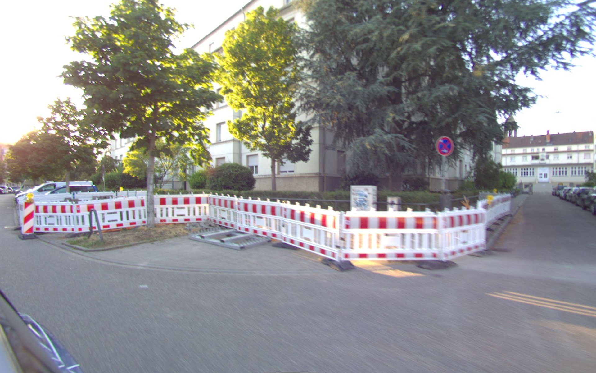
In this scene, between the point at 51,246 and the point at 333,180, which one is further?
the point at 333,180

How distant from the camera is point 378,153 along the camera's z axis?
13410mm

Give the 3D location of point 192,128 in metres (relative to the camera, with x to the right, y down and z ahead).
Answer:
(-3.37, -1.85, 10.37)

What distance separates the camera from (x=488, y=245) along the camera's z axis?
7591 mm

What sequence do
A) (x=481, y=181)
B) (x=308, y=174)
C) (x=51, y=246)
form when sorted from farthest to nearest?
1. (x=481, y=181)
2. (x=308, y=174)
3. (x=51, y=246)

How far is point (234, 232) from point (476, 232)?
21.2 feet

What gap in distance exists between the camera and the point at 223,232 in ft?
31.9

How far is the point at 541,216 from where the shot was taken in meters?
16.9

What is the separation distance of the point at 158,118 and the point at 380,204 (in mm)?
7344

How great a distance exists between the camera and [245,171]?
18.7 meters

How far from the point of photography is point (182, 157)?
28.6 metres

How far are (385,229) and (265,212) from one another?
3452 millimetres

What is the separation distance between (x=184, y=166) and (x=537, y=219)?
86.0 ft

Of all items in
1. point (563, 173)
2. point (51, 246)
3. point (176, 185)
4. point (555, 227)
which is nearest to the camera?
point (51, 246)

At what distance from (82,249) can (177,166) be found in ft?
80.9

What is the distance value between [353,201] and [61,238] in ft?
31.5

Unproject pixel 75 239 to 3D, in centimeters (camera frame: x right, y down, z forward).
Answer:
(-653, 157, 929)

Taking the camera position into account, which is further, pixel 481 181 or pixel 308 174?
pixel 481 181

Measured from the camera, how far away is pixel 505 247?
8425mm

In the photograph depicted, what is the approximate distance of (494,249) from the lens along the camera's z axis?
27.0ft

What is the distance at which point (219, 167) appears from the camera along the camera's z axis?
60.0 ft

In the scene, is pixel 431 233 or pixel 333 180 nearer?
pixel 431 233

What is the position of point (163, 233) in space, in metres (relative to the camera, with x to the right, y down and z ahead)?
(-3.99, 1.44, 9.49)
